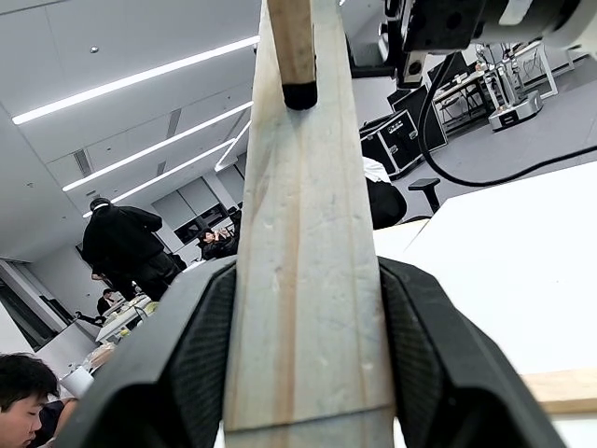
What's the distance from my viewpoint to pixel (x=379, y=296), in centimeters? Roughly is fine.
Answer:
8 centimeters from the camera.
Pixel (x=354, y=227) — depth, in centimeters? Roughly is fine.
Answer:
It's 8 centimeters away.
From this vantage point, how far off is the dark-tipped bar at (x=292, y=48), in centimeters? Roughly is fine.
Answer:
About 9 centimeters.
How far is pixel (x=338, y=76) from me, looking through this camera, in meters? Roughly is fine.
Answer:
I'd say 0.12 meters.
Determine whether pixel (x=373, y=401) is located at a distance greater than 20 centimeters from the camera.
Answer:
no
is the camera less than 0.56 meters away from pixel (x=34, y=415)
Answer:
no
